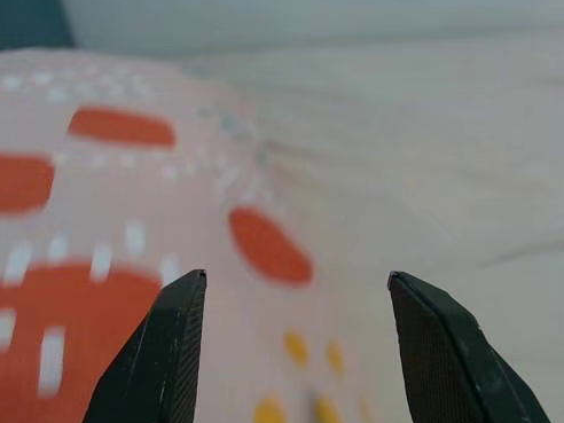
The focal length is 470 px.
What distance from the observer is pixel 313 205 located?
485 millimetres

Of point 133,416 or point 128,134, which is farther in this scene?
point 128,134

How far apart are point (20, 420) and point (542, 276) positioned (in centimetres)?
39.0

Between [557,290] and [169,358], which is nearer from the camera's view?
[169,358]

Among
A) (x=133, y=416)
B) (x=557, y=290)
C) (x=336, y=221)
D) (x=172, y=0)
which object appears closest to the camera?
(x=133, y=416)

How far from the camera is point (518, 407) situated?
7.0cm

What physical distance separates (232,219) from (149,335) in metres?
0.135

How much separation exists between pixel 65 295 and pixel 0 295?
0.68 inches

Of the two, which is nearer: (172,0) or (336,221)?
(336,221)

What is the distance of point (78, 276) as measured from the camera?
13.8 centimetres

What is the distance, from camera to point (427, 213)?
0.463 m

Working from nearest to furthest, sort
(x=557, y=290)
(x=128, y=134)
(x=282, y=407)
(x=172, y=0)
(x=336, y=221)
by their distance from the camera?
(x=282, y=407) < (x=128, y=134) < (x=557, y=290) < (x=336, y=221) < (x=172, y=0)

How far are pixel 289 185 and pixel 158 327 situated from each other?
44.7 centimetres

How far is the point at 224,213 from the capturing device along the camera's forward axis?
213 millimetres

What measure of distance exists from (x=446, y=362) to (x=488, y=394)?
0.033ft

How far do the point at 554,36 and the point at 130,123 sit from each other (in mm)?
919

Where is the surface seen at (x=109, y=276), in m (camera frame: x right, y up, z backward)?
(-0.055, -0.021, -0.142)

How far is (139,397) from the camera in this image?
68mm

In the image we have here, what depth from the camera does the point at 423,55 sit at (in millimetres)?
873

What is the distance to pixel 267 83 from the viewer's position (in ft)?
2.699

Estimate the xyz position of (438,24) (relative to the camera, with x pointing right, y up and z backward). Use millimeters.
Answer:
(295, 355, -905)

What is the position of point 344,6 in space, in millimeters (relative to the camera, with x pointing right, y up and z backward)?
(116, 387, -890)

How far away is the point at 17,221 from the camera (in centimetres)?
15.3
